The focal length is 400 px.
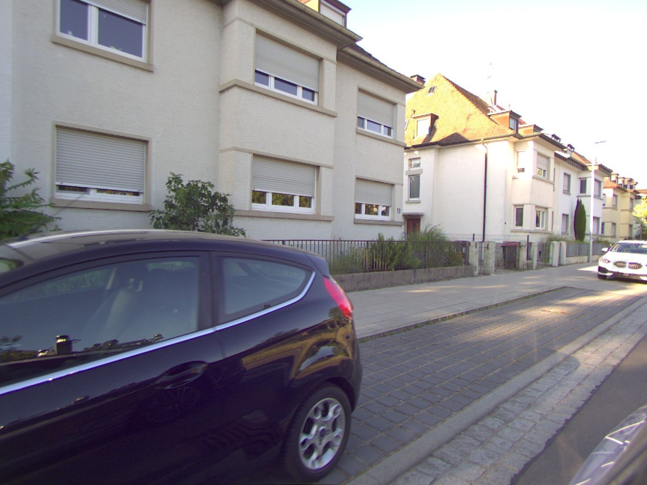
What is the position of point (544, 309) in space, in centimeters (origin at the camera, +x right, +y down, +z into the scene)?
(440, 129, 839)

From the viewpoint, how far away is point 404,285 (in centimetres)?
1036

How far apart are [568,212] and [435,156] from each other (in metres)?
14.4

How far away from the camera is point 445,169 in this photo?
2622 centimetres

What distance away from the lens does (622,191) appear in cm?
4737

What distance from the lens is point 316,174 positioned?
38.7 feet

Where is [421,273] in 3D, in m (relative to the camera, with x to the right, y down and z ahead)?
(2.73, 0.83, 11.49)

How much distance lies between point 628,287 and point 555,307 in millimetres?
5560

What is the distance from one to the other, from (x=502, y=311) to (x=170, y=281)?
6854 mm

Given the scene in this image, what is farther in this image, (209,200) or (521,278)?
(521,278)

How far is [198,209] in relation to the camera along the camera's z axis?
8311 mm

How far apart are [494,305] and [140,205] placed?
25.8 ft

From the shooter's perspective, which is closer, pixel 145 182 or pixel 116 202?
pixel 116 202

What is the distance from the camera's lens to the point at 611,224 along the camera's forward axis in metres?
45.4

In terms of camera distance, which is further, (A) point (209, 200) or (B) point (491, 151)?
(B) point (491, 151)

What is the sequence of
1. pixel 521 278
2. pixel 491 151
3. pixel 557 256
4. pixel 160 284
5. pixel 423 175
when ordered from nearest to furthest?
1. pixel 160 284
2. pixel 521 278
3. pixel 557 256
4. pixel 491 151
5. pixel 423 175

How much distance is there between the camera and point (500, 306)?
8.48 metres

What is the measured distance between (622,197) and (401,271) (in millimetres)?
48664

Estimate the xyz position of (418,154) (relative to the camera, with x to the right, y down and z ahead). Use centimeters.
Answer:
(622, -556, 2682)

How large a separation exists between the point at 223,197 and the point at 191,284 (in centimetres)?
577

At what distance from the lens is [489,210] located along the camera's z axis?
24.4 meters

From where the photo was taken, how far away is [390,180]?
1550 centimetres

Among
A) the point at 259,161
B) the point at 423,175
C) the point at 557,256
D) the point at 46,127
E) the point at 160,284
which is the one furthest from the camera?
the point at 423,175
